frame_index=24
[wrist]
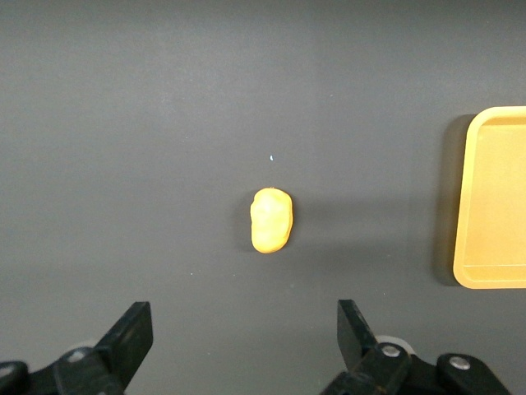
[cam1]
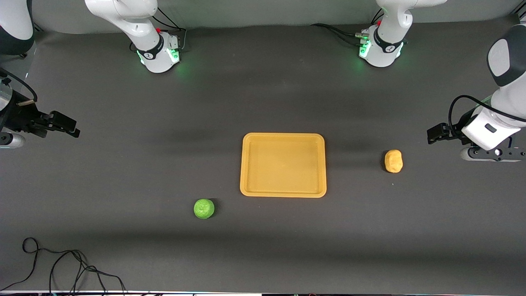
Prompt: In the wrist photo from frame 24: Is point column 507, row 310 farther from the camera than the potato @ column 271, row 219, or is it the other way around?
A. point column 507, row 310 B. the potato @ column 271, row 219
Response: A. point column 507, row 310

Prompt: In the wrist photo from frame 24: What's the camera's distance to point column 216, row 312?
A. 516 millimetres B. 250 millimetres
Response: A. 516 millimetres

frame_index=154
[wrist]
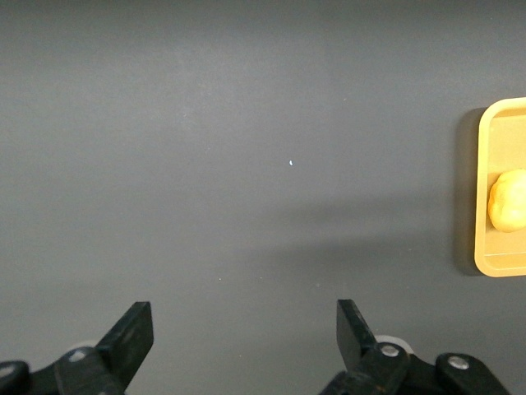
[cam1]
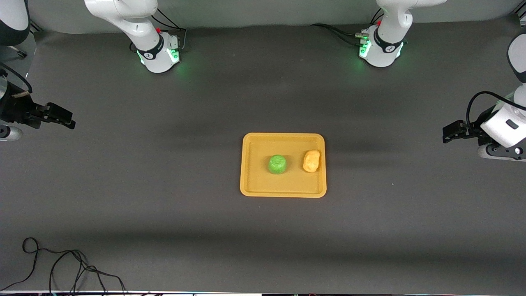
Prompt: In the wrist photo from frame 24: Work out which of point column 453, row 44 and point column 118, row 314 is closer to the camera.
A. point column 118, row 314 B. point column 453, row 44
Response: B. point column 453, row 44

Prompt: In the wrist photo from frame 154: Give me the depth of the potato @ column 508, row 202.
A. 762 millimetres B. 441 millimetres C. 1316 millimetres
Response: B. 441 millimetres

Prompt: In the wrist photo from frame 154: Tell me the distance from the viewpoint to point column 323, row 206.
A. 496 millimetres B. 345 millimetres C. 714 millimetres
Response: A. 496 millimetres

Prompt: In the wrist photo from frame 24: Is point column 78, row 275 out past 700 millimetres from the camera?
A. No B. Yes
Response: A. No

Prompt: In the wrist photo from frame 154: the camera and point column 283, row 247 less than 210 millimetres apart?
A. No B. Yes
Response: A. No

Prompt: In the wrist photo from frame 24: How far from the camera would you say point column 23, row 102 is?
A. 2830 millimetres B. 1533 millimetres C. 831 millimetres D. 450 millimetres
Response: D. 450 millimetres

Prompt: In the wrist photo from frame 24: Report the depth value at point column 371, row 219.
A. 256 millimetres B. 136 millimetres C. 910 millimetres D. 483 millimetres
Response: D. 483 millimetres

